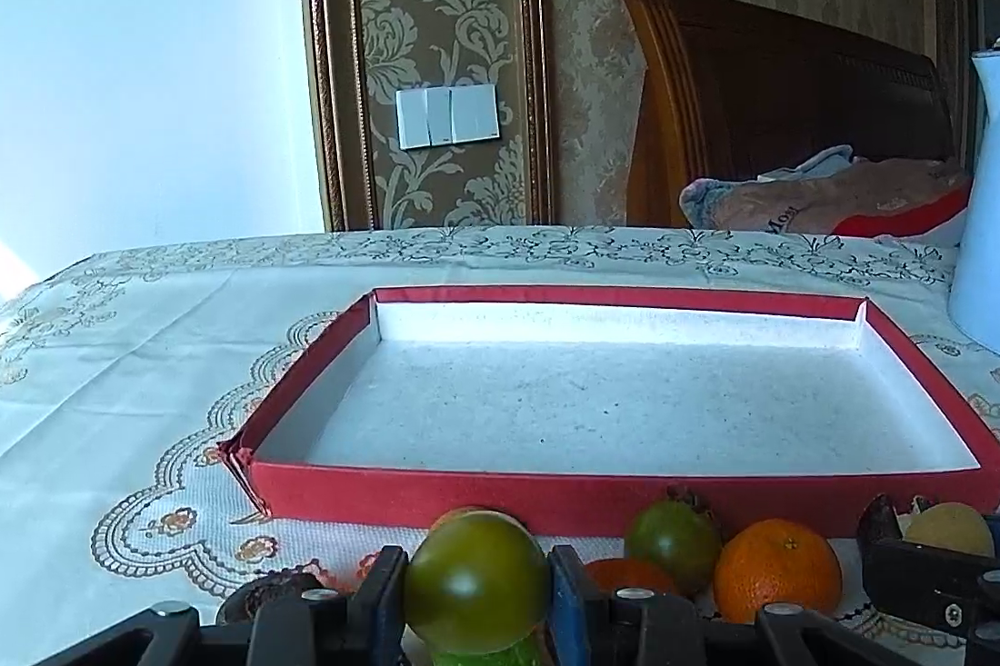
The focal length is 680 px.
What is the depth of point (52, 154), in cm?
73.9
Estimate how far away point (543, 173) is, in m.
1.118
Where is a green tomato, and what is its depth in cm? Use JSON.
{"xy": [475, 583], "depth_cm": 13.5}
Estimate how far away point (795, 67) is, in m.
1.364
